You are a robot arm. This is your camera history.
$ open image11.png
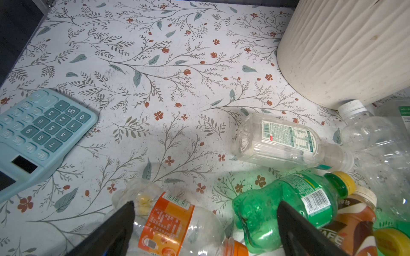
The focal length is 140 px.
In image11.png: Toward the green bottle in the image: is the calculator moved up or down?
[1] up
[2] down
2
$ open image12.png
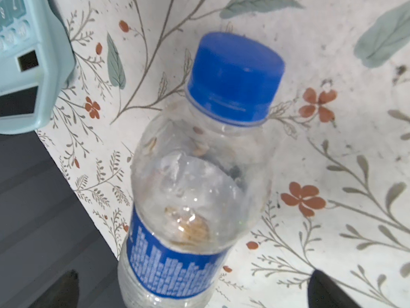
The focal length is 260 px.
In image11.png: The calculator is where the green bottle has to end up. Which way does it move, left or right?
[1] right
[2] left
2
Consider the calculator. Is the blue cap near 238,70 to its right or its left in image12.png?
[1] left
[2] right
2
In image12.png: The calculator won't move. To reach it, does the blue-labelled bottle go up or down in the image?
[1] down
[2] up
2
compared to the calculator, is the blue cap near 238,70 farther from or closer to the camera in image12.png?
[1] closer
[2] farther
1
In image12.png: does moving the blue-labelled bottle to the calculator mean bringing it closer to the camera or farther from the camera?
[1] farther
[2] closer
1
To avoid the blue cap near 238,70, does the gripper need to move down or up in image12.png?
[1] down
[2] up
1
